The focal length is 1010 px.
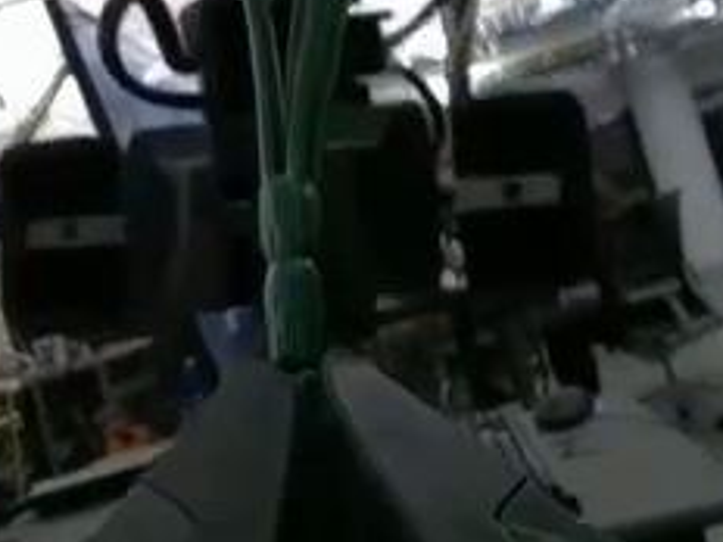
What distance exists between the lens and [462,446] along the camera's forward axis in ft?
0.276

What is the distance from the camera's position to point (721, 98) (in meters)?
5.437

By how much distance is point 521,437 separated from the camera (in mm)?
1228

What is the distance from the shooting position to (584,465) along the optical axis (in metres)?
1.106

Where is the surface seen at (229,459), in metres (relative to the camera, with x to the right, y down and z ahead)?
(-0.011, 0.015, 0.079)

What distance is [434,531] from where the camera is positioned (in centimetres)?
7.0

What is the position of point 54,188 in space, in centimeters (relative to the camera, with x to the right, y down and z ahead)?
(-10.0, -2.7, 31.6)

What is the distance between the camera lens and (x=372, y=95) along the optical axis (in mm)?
301

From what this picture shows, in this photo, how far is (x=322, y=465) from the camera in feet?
0.304

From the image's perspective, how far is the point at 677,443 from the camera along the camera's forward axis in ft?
3.630

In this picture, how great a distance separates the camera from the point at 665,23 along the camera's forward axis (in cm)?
535.4
